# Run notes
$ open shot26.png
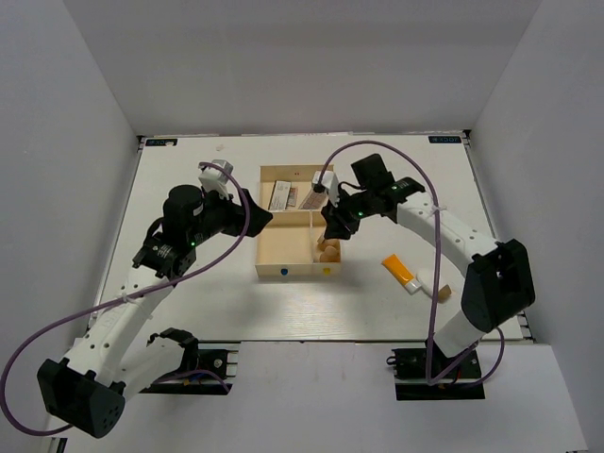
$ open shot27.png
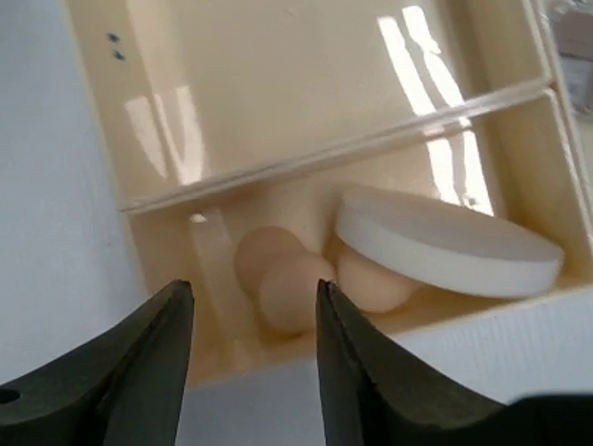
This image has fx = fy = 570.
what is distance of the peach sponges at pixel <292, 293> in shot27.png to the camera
The peach sponges at pixel <292, 293> in shot27.png is at a depth of 24.3 cm.
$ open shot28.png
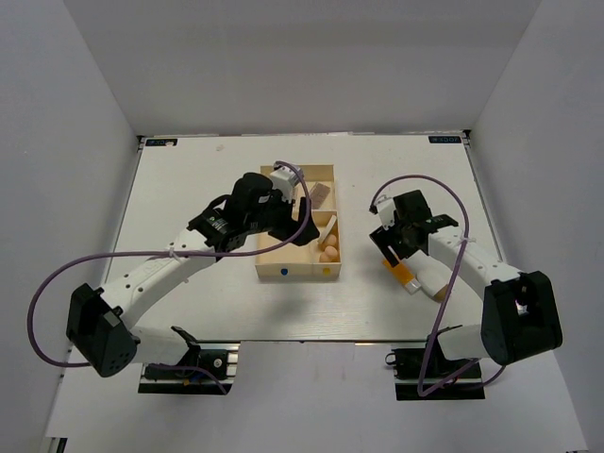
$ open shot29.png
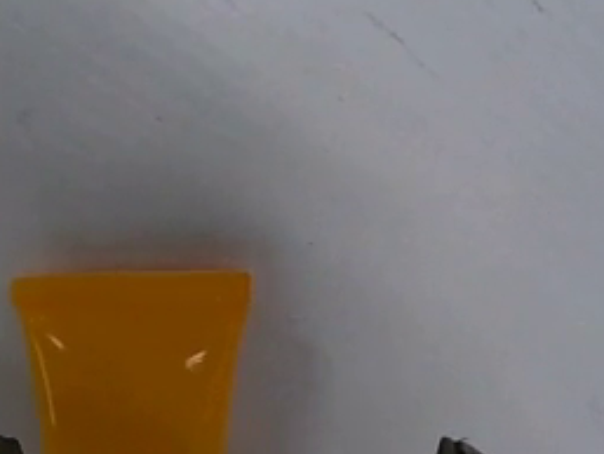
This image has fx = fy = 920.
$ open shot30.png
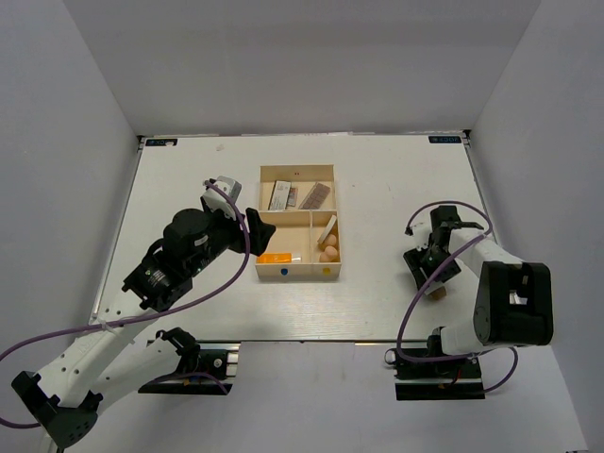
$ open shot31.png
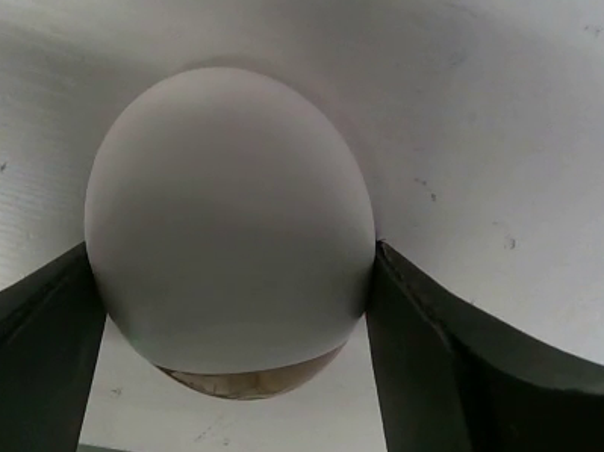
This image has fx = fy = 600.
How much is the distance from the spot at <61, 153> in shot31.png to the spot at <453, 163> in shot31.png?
Between the spot at <61, 153> in shot31.png and the spot at <453, 163> in shot31.png, the distance is 8.4 cm.
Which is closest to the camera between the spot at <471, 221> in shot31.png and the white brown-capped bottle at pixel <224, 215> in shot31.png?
The spot at <471, 221> in shot31.png and the white brown-capped bottle at pixel <224, 215> in shot31.png differ in depth, and the closer of them is the white brown-capped bottle at pixel <224, 215> in shot31.png.
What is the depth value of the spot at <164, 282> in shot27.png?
In camera coordinates, the spot at <164, 282> in shot27.png has a depth of 23.6 cm.
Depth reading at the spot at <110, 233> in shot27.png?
The estimated depth of the spot at <110, 233> in shot27.png from the camera is 29.4 cm.
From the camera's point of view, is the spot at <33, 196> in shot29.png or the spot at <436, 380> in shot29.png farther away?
Comparing the spot at <33, 196> in shot29.png and the spot at <436, 380> in shot29.png, the more distant object is the spot at <436, 380> in shot29.png.
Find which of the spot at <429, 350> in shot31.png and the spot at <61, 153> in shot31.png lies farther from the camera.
Of the pair the spot at <429, 350> in shot31.png and the spot at <61, 153> in shot31.png, the one farther out is the spot at <61, 153> in shot31.png.
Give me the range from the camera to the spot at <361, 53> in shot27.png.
The estimated depth of the spot at <361, 53> in shot27.png from the camera is 27.5 cm.
